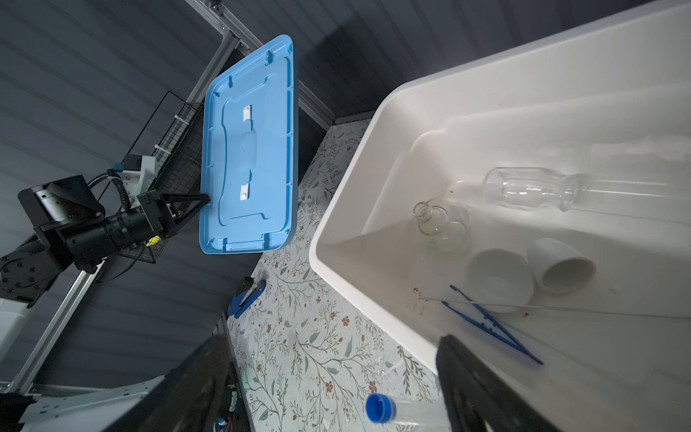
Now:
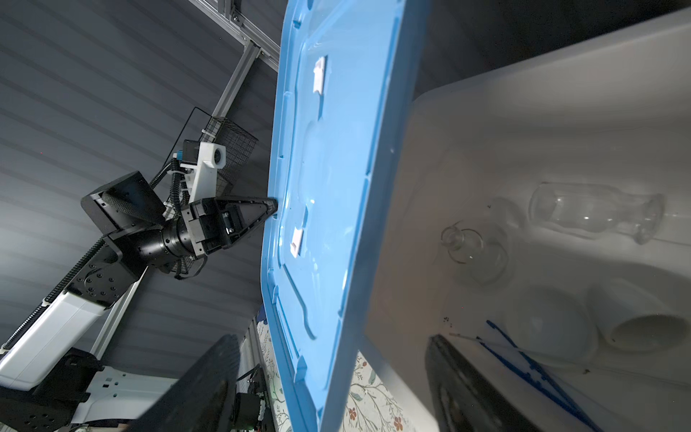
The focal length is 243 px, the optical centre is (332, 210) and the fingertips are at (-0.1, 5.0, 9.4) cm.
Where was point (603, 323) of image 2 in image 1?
[536, 271]
